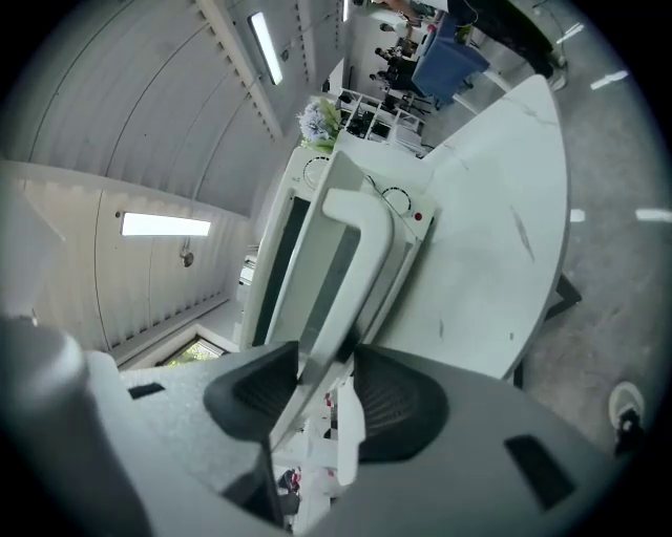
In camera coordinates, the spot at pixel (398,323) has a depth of 10.1in.
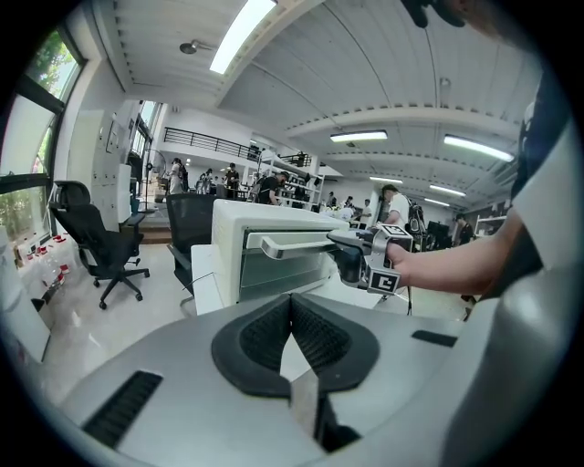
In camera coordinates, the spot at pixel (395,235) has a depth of 9.7in.
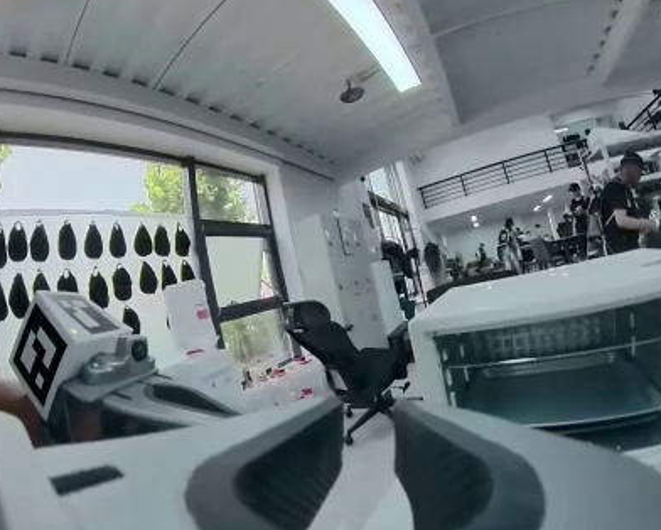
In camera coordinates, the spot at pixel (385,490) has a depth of 40.8in.
